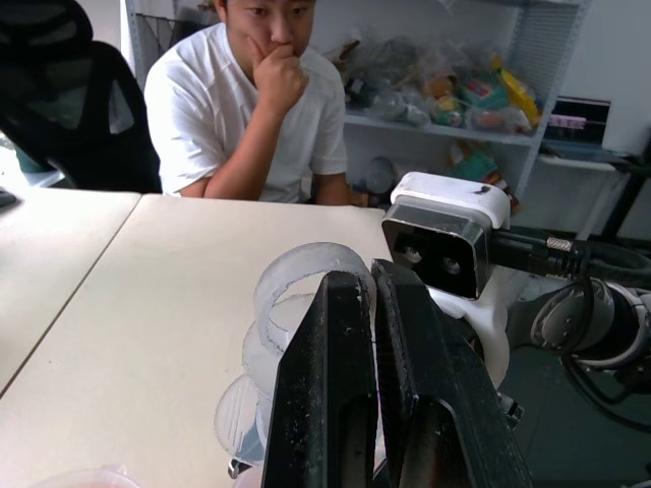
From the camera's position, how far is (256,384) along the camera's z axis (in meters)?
0.11

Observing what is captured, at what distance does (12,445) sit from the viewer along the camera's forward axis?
268mm

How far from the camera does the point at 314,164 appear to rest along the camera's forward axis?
0.99 m

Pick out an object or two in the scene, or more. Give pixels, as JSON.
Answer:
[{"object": "seated person", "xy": [250, 113]}]

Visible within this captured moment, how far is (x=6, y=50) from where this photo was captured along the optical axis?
966 millimetres

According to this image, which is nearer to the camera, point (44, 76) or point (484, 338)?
point (484, 338)

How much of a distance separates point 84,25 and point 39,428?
1181 mm

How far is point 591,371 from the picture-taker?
28.9cm

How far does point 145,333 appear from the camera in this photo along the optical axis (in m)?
0.37

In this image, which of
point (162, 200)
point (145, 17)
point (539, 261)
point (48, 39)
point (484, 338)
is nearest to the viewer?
point (539, 261)

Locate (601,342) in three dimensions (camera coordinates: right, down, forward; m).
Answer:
(0.181, 0.063, 0.263)

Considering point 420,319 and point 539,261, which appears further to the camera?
point 539,261

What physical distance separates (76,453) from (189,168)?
594mm

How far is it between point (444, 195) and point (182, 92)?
728mm

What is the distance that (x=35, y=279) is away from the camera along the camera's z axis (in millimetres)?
423

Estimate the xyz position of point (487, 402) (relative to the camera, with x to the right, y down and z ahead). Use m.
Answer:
(0.024, 0.023, 0.060)

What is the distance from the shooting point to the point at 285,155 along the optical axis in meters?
0.91

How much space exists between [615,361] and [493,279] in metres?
0.18
